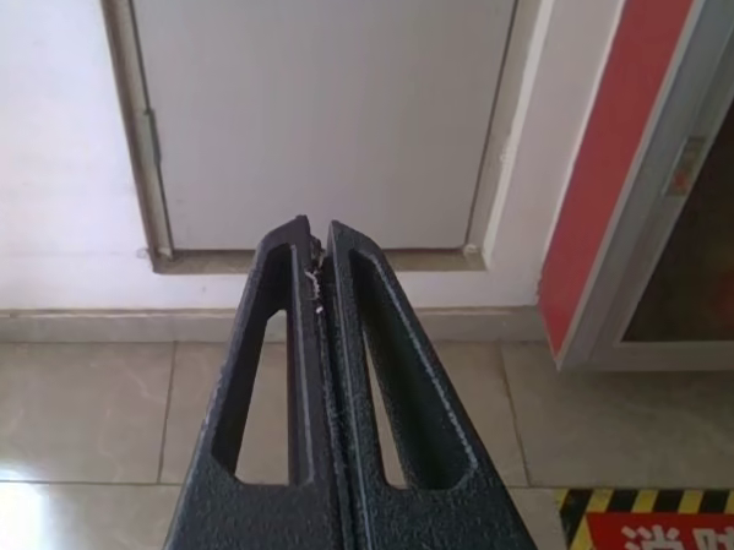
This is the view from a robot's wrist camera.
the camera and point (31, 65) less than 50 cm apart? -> no
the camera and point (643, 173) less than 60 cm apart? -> no
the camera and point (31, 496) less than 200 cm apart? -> yes
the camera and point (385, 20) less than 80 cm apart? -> no
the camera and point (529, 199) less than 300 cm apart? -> yes
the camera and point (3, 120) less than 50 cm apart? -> no
